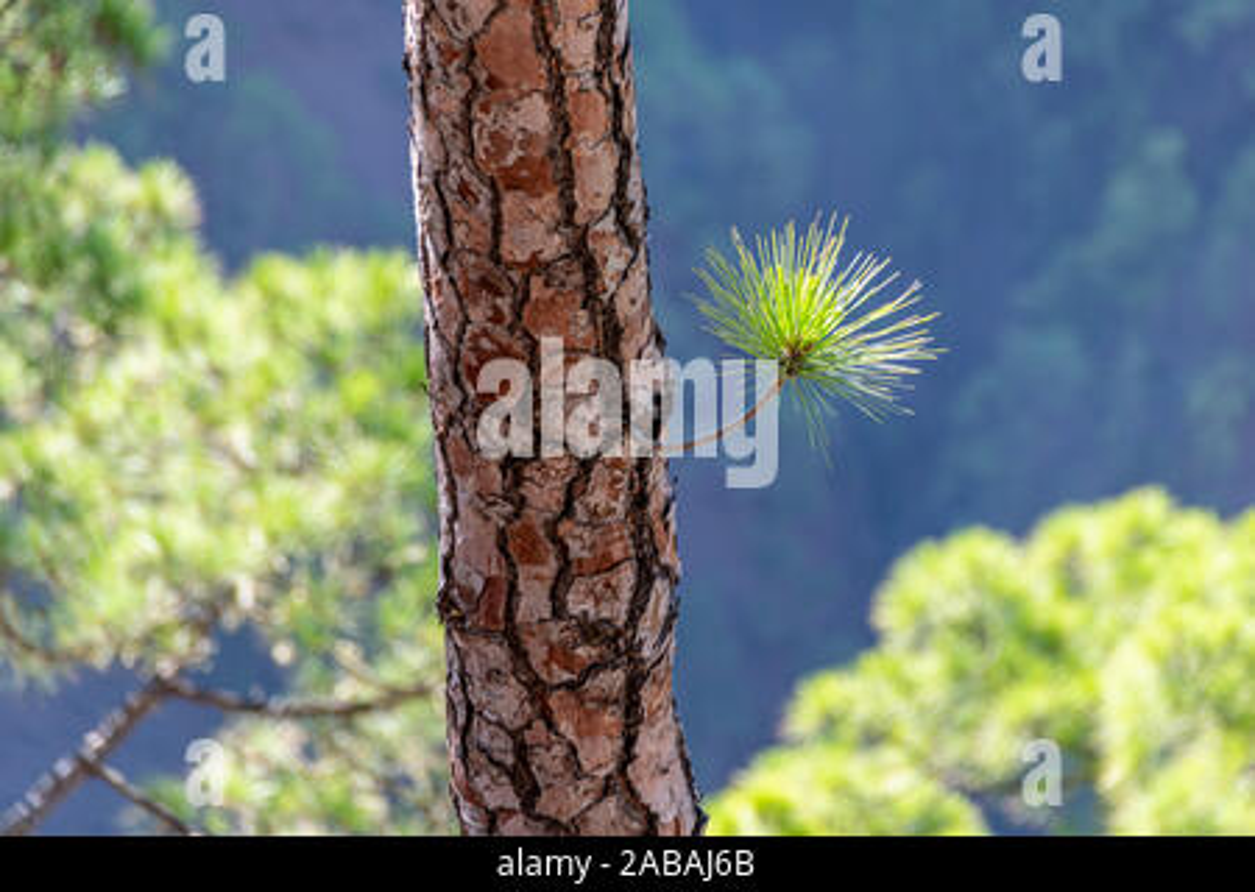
How much distance separates the camera from the green pine needle at [818, 319] (m)? Digits only.
Answer: 2.30
